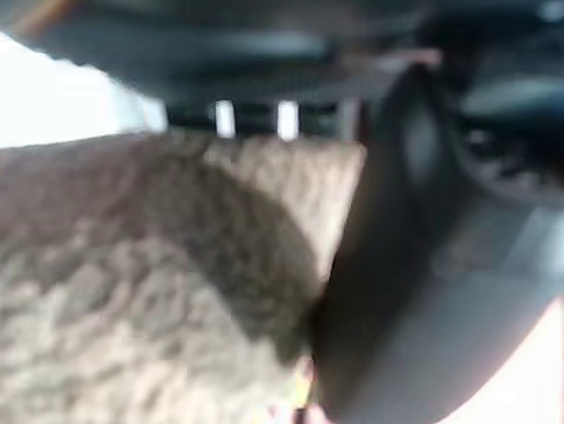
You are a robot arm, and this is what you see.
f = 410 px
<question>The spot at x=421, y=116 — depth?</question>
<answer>About 57 millimetres from the camera.</answer>
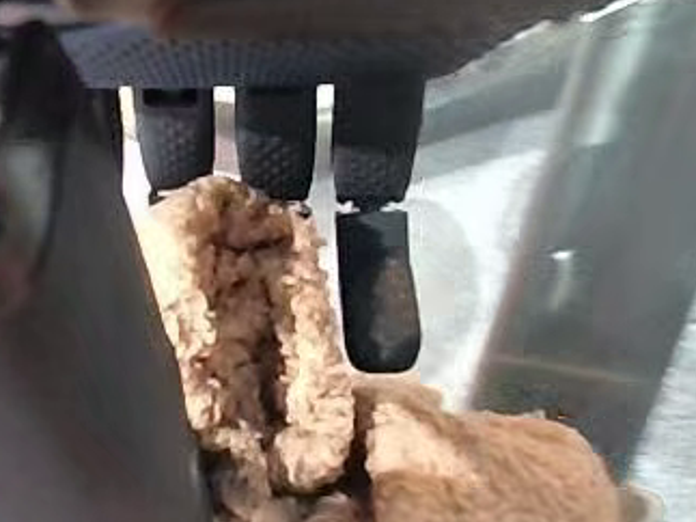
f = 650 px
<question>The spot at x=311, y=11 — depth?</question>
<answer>About 60 millimetres from the camera.</answer>
